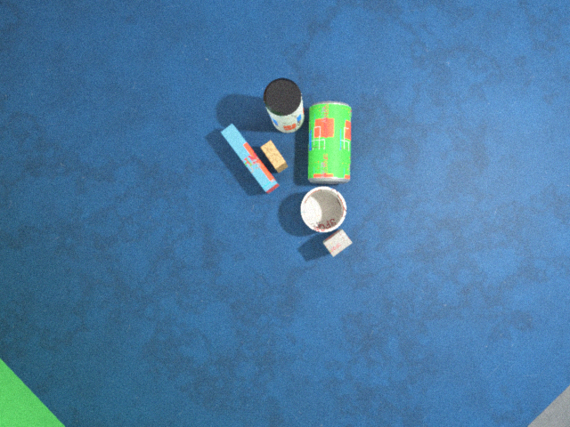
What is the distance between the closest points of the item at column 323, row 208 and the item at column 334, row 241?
0.7 cm
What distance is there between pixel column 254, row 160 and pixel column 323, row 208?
13.9 cm
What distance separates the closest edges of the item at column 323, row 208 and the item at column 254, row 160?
4.8 cm
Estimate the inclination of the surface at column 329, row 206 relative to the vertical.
90 deg
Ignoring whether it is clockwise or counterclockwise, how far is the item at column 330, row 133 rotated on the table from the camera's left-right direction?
89 deg
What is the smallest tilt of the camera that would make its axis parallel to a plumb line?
4 deg
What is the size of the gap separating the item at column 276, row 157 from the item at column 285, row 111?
2.7 cm
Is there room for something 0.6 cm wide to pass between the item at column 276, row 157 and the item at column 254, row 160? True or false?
true
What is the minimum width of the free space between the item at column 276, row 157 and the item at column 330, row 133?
3.4 cm
